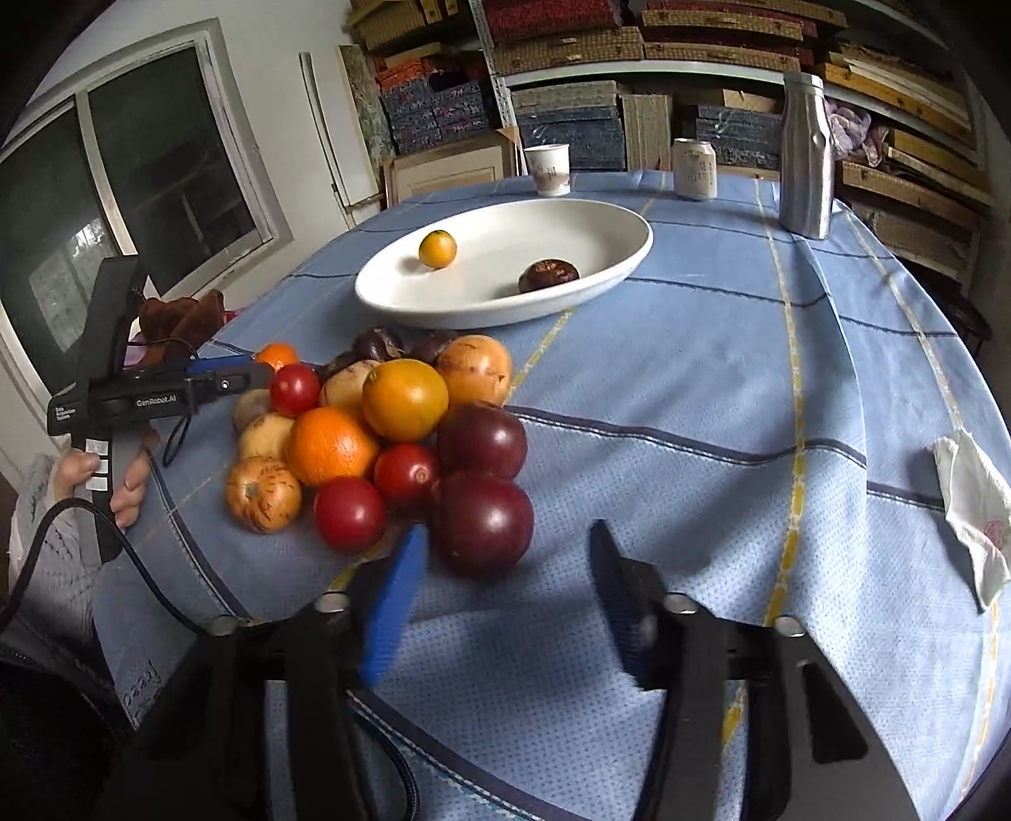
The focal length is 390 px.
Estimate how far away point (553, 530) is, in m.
0.151
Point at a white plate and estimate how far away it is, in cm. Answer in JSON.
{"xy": [601, 237], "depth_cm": 32.8}
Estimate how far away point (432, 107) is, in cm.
122.7
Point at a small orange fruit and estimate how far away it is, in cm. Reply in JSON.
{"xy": [405, 397], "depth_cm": 15.6}
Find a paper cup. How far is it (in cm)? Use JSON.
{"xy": [545, 161], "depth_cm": 48.9}
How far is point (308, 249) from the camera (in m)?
1.297
